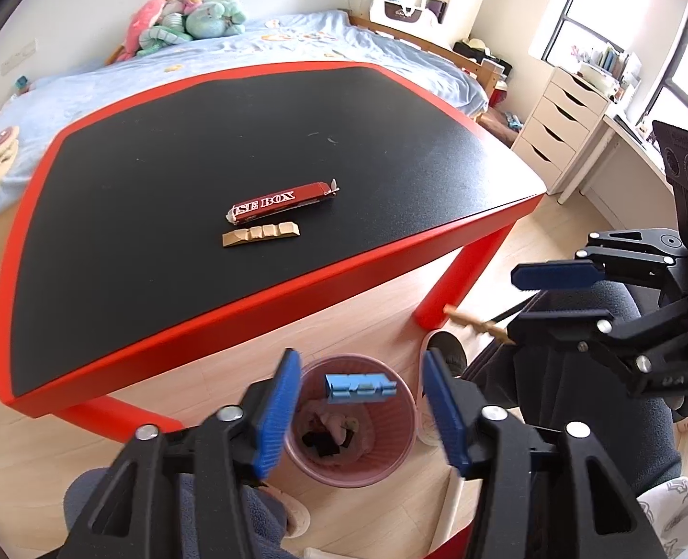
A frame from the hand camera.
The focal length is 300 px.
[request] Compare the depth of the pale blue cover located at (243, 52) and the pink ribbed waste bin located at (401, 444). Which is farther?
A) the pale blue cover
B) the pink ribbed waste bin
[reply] A
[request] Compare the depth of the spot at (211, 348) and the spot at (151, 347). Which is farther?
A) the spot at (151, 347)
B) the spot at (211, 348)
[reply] B
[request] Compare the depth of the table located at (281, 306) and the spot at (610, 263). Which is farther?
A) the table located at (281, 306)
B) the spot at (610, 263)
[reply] A
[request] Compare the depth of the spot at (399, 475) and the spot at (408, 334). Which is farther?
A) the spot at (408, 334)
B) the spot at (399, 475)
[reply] A
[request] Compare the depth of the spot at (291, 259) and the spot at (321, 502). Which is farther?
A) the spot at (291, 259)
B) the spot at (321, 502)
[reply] B
